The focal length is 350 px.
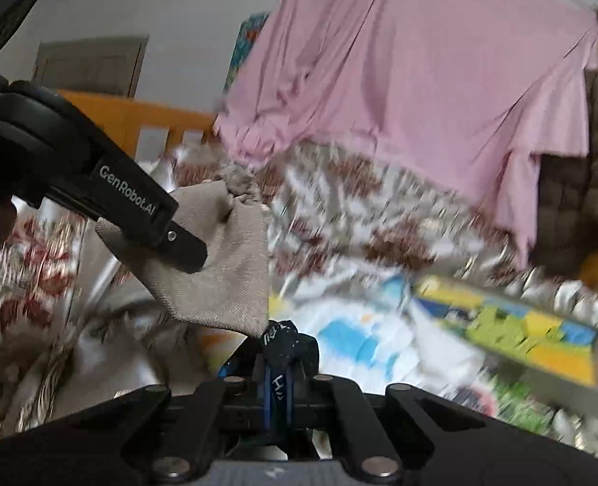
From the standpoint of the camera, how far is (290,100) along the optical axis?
3.962 feet

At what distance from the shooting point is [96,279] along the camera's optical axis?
25.6 cm

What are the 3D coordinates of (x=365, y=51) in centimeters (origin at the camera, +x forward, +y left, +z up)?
(114.7, -24.7, 69.9)

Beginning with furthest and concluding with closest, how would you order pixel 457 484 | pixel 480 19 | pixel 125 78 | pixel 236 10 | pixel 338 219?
1. pixel 125 78
2. pixel 236 10
3. pixel 480 19
4. pixel 338 219
5. pixel 457 484

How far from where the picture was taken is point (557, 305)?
57.5 centimetres

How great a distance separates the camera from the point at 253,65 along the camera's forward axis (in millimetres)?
1226

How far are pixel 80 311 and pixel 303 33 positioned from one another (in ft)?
4.263

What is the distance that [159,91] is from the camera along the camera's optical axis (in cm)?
141.6

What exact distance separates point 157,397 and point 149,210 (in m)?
0.068

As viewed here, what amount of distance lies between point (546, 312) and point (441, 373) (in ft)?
1.384

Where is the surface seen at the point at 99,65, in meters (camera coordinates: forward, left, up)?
(1.414, 0.967, 0.915)

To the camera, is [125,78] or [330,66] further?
[125,78]

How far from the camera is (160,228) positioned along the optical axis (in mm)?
128

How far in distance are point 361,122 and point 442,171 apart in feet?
1.063

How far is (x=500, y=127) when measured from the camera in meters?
1.060

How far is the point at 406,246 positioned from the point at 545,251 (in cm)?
45.0

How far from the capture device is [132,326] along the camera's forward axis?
0.233 meters

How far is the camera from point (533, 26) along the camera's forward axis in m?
0.967

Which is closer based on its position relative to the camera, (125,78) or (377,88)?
(377,88)

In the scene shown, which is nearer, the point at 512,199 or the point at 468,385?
the point at 468,385

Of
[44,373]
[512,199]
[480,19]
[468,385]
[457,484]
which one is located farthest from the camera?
[480,19]

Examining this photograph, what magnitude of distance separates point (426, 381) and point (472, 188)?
1005 mm

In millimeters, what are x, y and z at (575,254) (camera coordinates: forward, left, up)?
(720, -722, -9)
